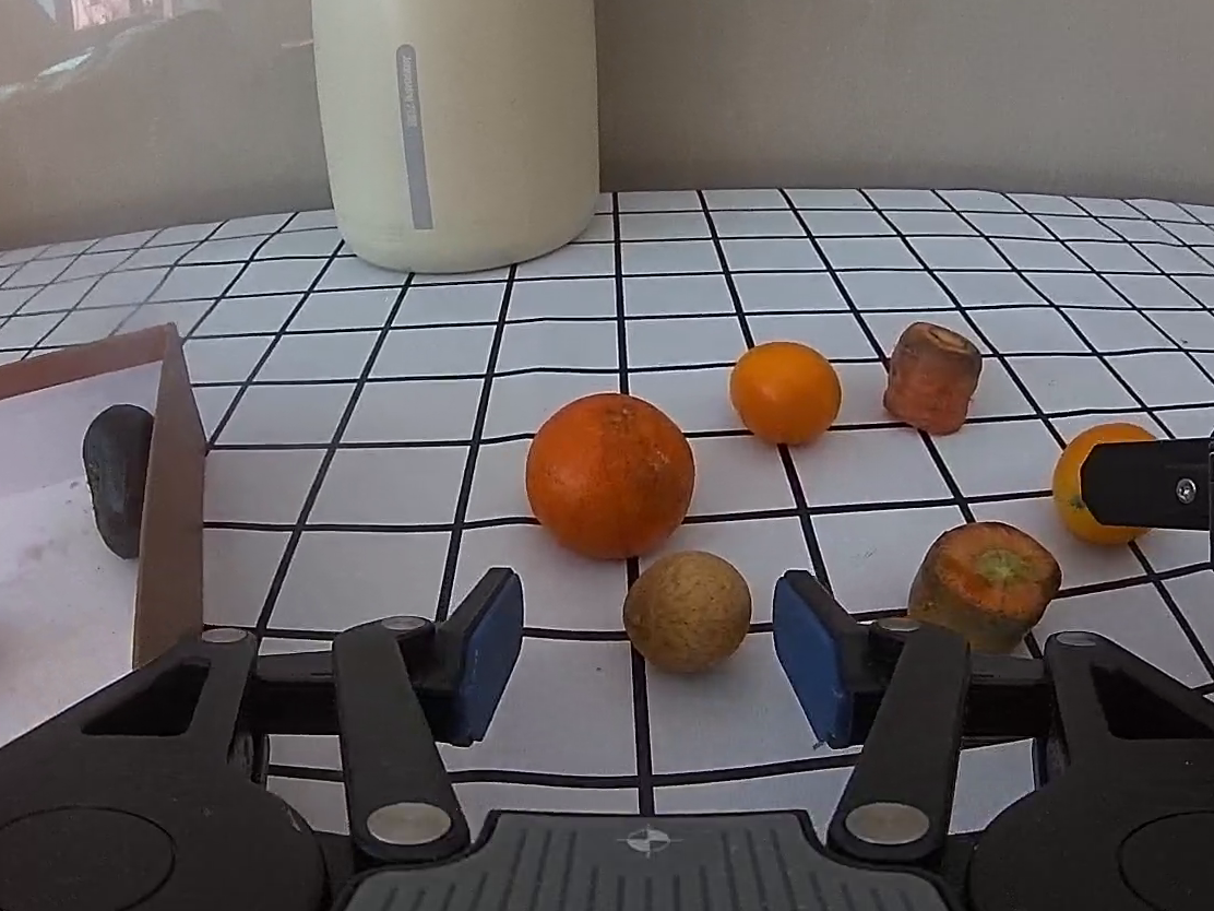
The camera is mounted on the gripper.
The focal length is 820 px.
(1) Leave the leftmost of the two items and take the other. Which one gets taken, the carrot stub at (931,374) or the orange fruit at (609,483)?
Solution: the carrot stub
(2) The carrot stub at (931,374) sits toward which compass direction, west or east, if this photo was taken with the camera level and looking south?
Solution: west
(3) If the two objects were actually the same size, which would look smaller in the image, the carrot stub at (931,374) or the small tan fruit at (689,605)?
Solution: the carrot stub
